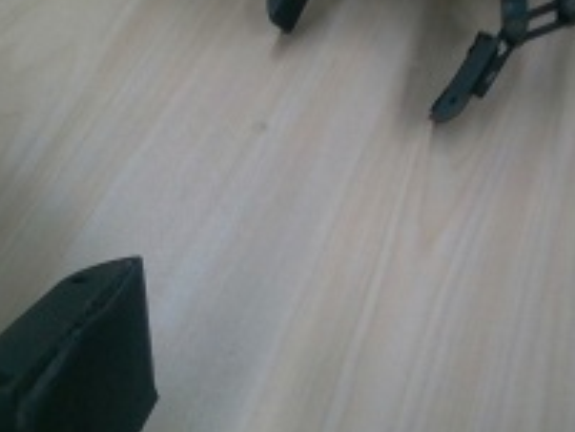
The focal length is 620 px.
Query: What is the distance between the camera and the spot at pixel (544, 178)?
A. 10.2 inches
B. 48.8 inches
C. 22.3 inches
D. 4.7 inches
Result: A. 10.2 inches
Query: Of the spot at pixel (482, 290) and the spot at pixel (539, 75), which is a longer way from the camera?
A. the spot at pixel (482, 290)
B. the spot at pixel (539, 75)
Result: B. the spot at pixel (539, 75)
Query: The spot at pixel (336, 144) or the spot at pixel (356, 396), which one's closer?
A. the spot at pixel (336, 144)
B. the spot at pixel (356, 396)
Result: B. the spot at pixel (356, 396)
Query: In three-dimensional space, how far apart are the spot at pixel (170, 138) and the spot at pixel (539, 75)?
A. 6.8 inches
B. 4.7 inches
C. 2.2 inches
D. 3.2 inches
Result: A. 6.8 inches
